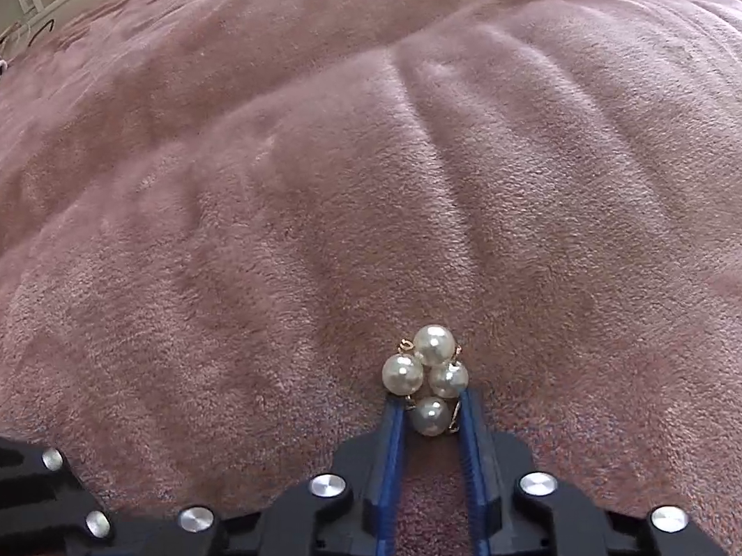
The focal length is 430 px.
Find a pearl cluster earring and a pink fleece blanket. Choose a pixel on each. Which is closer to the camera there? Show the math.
Pearl cluster earring: at (428, 357), depth ≈ 11.6 cm
Pink fleece blanket: at (591, 134), depth ≈ 14.8 cm
Compare the depths: 11.6 < 14.8
Closer: pearl cluster earring
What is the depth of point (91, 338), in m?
0.12
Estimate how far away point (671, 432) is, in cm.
10.6
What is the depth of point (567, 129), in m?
0.15
